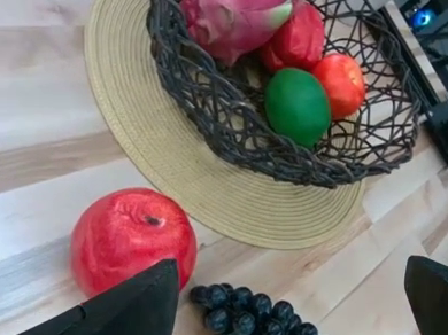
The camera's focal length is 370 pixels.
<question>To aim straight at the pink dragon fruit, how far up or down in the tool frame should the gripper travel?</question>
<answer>up: 4 inches</answer>
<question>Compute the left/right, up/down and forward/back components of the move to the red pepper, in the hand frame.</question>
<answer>right: 1 inch, up: 3 inches, forward: 14 inches</answer>
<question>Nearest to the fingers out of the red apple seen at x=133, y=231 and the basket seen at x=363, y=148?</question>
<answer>the red apple</answer>
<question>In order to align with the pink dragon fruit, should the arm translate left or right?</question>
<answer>left</answer>
